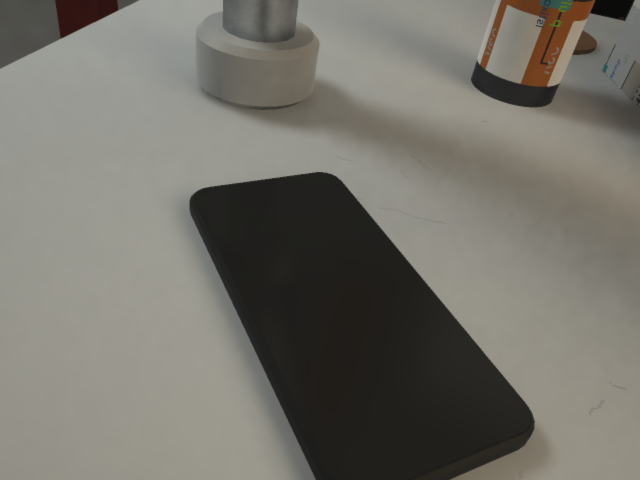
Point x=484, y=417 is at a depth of seven inches.
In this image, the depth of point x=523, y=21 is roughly fourteen inches.
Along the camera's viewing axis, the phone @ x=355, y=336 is eight inches out.
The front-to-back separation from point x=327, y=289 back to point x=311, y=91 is five inches.
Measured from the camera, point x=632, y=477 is seven inches away.
